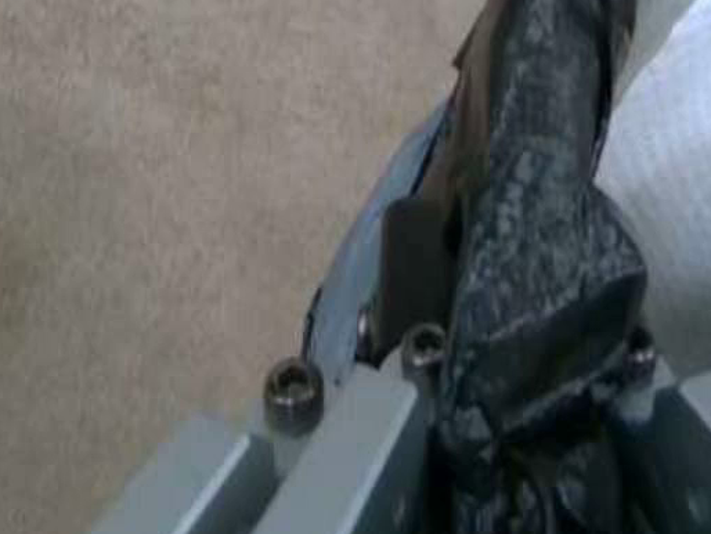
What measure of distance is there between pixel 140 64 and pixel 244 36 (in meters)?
0.092

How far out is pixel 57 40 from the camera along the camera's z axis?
527mm

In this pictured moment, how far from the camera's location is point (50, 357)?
456 millimetres

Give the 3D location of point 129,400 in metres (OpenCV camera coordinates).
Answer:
(-0.146, 0.064, 0.465)

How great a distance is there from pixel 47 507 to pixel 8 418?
0.047 meters

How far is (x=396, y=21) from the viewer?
0.674m

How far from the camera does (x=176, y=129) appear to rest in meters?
0.541

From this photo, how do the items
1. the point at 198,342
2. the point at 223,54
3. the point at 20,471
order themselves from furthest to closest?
the point at 223,54
the point at 198,342
the point at 20,471

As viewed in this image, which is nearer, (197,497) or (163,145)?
(197,497)

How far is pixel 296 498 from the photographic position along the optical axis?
79 mm

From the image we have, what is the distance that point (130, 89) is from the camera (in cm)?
53.7

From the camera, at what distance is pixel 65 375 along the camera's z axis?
45.6 centimetres

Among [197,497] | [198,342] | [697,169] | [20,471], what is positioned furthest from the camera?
[198,342]

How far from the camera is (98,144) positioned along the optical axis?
20.23 inches

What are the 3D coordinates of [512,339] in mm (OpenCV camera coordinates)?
(22, 7, 94)

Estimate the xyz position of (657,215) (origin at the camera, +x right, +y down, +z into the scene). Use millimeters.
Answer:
(62, -8, 133)

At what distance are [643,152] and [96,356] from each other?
0.410m

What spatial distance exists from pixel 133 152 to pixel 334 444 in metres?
0.472

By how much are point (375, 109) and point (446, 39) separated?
12.2cm

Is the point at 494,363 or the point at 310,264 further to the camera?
the point at 310,264

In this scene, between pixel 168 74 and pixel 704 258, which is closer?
pixel 704 258

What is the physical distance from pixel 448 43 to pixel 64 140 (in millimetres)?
376

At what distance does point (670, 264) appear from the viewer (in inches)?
5.32
